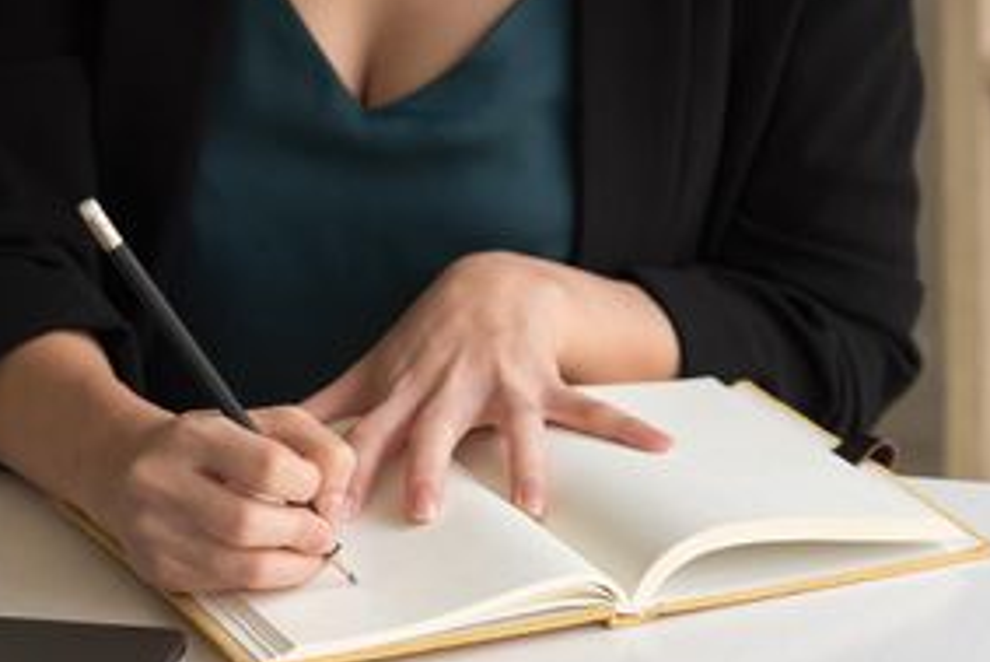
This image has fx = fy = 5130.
<question>Please tell me the depth of the open notebook at <596, 541> as seen from the camera. [m]</question>
<answer>1.79 m</answer>
<question>What is the maximum extent of the open notebook at <596, 541> in m?</question>
<answer>0.28 m</answer>
<question>So how far away from us is the pencil at <180, 334> in this picture in m?</question>
<answer>1.82 m</answer>
